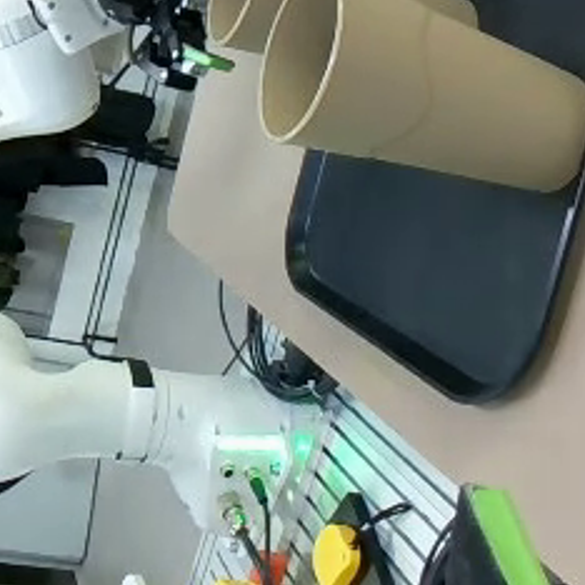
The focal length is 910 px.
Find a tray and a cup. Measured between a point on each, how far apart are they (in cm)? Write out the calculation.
Tray: at (438, 266), depth ≈ 55.3 cm
Cup: at (376, 73), depth ≈ 38.2 cm
Gap across the image ≈ 11.5 cm
Depth gap = 55.3 − 38.2 = 17.1 cm
Total distance = √(gap across the image² + depth gap²) = √(11.5² + 17.1²) = 20.6 cm
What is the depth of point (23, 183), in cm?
397.0
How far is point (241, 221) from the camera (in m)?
0.898
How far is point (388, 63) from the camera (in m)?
0.383
